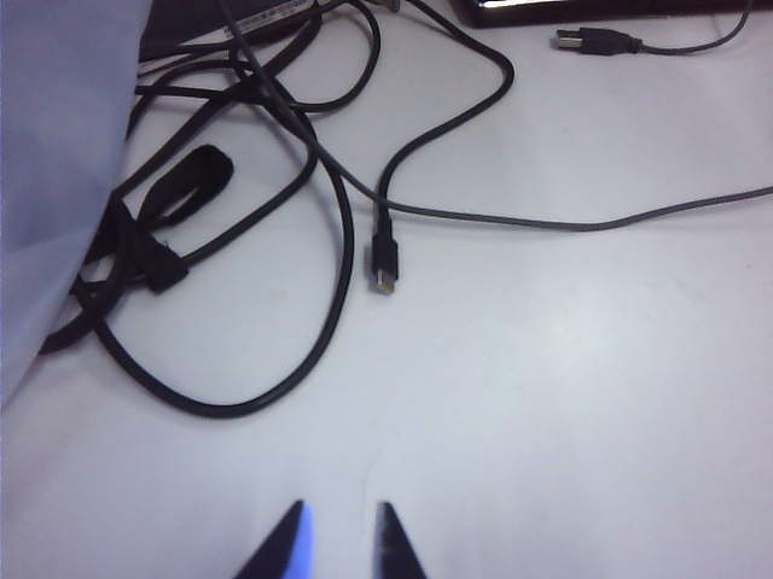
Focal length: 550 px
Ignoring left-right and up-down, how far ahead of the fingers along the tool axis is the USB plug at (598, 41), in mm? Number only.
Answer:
253
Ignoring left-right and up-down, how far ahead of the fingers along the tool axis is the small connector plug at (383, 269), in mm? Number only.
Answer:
107
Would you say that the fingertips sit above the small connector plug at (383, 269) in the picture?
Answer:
no
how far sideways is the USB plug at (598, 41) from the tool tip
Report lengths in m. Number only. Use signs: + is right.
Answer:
0.113
